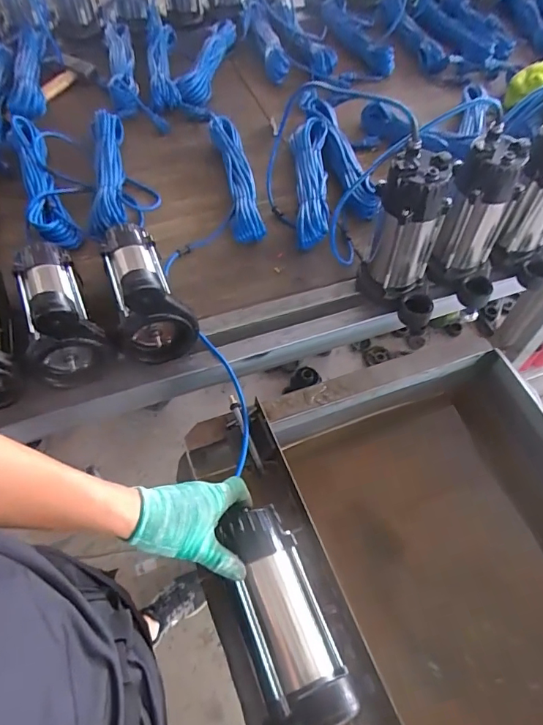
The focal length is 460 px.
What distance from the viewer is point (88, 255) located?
2.855 ft

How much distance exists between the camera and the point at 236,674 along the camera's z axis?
515 millimetres

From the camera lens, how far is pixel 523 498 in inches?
28.30

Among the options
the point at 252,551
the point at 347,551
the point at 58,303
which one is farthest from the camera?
the point at 347,551

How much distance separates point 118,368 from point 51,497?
362 millimetres

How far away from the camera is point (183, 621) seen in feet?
3.978

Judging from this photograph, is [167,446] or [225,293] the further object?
[167,446]

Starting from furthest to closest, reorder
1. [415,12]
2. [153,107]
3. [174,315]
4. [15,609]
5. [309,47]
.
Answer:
1. [415,12]
2. [309,47]
3. [153,107]
4. [174,315]
5. [15,609]

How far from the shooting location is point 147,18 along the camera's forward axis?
4.183ft

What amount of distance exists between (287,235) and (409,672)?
79.4 centimetres

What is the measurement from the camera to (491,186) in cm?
71.1

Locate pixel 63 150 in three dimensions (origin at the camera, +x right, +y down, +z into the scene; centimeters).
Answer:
(-44.4, -44.7, 107.8)

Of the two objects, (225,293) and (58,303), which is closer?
(58,303)

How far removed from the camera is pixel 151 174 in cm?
104.8

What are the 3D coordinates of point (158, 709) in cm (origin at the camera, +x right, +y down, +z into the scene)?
(-10.1, 31.0, 38.9)

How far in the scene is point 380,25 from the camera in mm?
1399

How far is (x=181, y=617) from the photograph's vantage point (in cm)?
117.6

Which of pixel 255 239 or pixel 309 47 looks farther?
pixel 309 47

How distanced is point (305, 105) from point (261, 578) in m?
0.975

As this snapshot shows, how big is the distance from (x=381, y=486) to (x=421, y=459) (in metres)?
0.085

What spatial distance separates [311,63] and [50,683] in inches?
52.98

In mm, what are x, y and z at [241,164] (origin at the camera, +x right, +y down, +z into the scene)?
(-56, -391, 984)

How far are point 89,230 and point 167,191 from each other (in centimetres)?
20.3
